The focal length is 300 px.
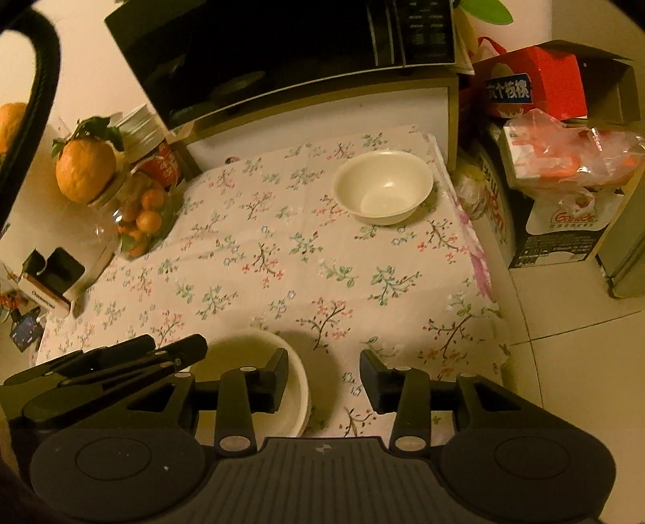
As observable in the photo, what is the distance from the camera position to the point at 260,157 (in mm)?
465

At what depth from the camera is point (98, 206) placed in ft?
1.110

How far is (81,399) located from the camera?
8.5 centimetres

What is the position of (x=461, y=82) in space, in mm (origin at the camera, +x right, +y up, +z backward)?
(344, 504, -569)

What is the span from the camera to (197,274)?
0.363 meters

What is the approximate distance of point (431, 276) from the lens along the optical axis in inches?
11.18

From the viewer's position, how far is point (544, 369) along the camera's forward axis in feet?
1.519

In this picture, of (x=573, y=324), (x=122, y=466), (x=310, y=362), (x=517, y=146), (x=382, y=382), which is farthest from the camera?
(x=573, y=324)

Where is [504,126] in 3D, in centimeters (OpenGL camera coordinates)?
(28.3, 24.7, -35.9)

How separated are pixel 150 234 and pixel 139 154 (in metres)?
0.138

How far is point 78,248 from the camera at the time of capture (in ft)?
1.231

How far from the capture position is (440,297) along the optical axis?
0.886 feet

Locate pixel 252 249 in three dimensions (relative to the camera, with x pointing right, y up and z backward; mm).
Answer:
(-88, 41, -357)

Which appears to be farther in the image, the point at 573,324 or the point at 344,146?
the point at 573,324

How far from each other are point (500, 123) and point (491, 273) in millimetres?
342

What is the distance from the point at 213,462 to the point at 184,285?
352 millimetres

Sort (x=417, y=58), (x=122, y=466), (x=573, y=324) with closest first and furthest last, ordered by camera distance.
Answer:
(x=122, y=466) → (x=417, y=58) → (x=573, y=324)

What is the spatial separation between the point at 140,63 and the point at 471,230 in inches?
19.68

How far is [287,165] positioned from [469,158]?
18.16 inches

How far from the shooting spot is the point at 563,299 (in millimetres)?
513

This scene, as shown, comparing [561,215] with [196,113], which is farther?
[561,215]

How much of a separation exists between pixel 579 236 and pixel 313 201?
56.7 centimetres

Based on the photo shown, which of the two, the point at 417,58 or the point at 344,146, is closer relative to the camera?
the point at 417,58
